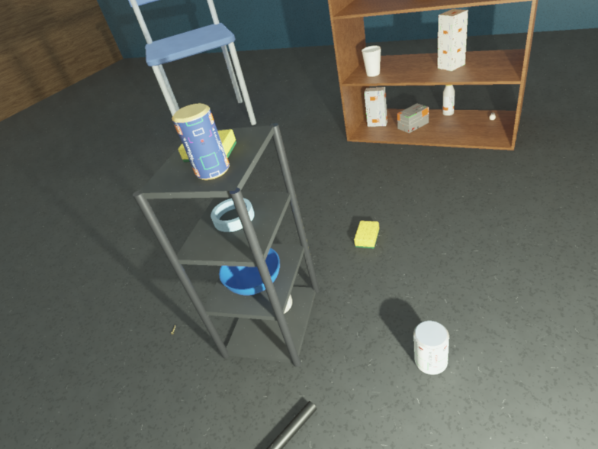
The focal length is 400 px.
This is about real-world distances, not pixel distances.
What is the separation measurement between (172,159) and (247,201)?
0.634ft

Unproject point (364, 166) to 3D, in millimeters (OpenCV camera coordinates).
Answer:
(274, -243, 1682)

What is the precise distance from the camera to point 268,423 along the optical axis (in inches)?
36.48

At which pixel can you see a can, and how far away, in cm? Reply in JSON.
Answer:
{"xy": [200, 140], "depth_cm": 69.5}

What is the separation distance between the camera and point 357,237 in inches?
51.30

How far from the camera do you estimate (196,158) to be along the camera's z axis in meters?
0.716

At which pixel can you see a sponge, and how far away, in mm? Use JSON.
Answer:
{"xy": [367, 234], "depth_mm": 1302}

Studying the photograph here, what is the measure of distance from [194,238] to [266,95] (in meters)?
1.834

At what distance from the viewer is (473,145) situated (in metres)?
1.624

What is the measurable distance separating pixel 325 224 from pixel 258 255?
0.683 m

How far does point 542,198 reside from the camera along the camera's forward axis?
1.322 meters

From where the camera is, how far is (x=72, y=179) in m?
2.153

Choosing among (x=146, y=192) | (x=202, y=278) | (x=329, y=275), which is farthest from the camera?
(x=202, y=278)

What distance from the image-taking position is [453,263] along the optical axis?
3.881 ft

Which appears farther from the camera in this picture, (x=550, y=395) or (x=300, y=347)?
(x=300, y=347)

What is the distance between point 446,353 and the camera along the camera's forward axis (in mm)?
904

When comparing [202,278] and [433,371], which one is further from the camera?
[202,278]

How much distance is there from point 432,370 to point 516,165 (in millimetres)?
925

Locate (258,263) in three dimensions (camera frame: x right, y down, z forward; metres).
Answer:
(-0.080, 0.077, 0.796)
